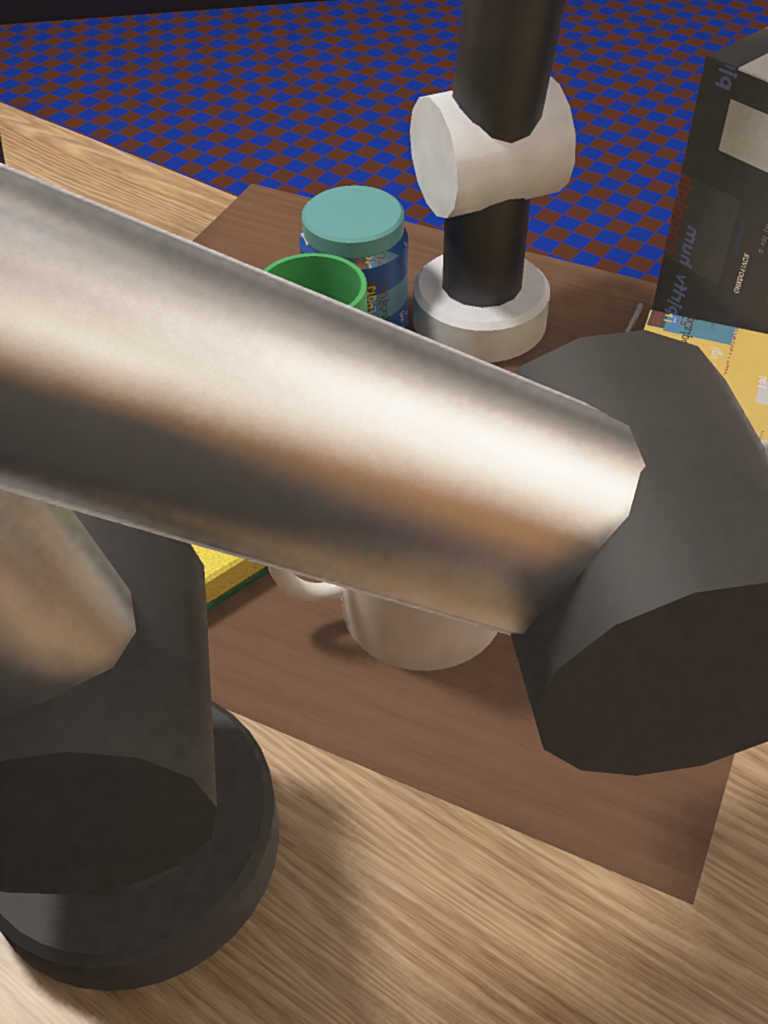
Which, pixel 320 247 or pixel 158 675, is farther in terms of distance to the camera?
pixel 320 247

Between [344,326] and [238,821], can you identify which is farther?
[238,821]

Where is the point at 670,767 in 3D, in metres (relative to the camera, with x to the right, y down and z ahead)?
(0.096, 0.085, 0.354)

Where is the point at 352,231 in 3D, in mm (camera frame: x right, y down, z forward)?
(-20, -176, 664)

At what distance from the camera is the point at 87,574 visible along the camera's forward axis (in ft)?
1.11

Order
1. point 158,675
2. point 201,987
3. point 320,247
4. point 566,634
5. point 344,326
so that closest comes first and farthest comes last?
point 344,326 < point 566,634 < point 158,675 < point 201,987 < point 320,247

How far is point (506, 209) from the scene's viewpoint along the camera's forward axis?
0.66 meters

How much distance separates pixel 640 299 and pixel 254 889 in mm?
507

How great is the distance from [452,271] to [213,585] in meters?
0.27

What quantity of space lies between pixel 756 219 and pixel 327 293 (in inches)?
10.08

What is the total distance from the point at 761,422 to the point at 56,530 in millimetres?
410

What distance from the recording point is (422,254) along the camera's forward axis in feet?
2.66

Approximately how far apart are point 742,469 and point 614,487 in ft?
0.14

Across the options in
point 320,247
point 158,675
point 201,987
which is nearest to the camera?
point 158,675

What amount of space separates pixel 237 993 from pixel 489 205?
45.9 cm

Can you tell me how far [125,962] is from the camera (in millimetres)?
425

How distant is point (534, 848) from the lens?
489mm

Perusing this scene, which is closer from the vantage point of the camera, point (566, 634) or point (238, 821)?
point (566, 634)

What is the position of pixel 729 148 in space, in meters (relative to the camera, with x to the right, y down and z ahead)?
(0.194, -0.205, 0.596)

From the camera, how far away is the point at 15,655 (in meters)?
0.32

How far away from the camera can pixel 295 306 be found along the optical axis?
0.27m

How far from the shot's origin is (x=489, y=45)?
57.0 cm

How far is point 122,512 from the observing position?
0.886 feet
